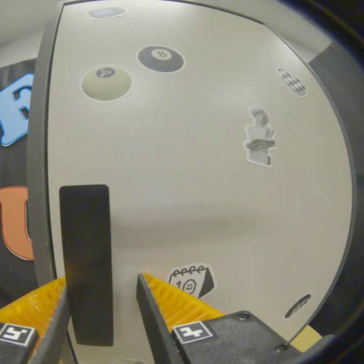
distance to point (12, 168) minus distance to point (217, 140) (m) = 0.50
depth at point (89, 101) (m) = 0.15
point (216, 164) depth (from camera) (m) = 0.17
distance from point (217, 140) to the pale shoe cabinet door at (195, 186) (m) = 0.05
